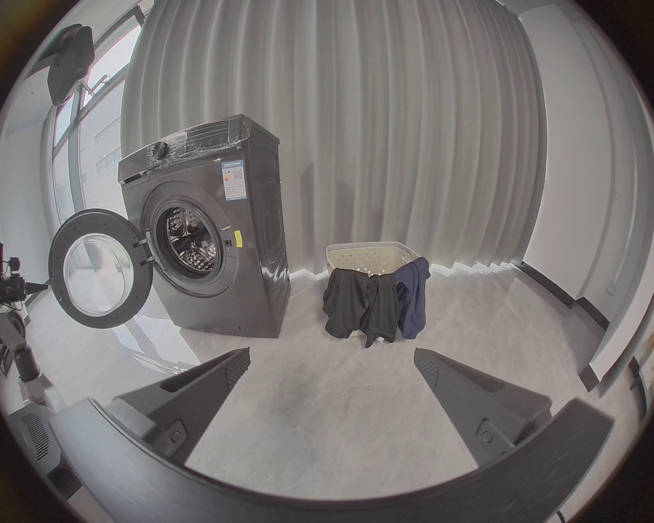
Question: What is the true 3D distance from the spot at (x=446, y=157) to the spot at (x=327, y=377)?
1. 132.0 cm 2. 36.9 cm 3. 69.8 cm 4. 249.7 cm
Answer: 1.

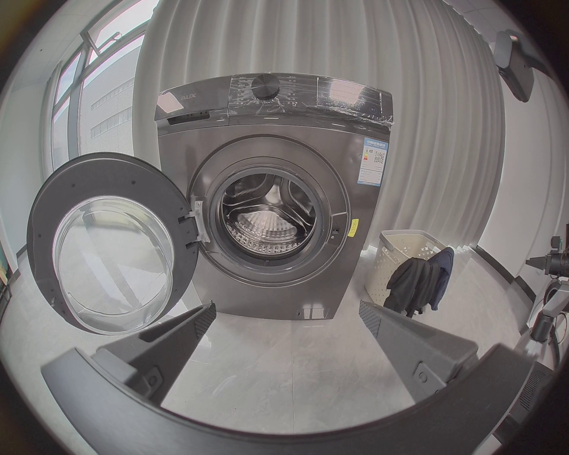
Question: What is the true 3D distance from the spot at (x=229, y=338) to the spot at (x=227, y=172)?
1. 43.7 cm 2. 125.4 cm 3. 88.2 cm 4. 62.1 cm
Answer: 4.

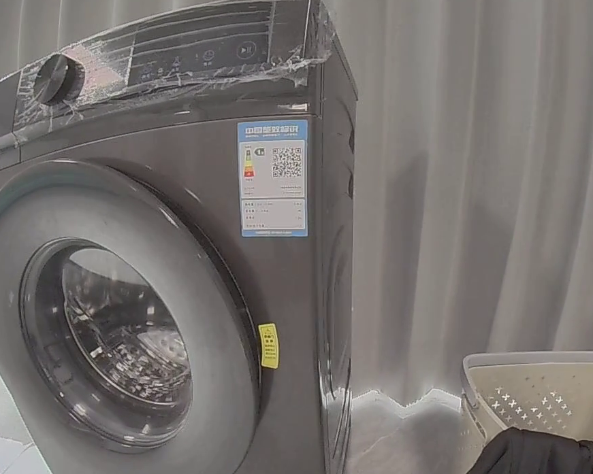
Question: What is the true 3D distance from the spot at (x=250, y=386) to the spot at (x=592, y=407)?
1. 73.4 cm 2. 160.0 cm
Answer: 1.

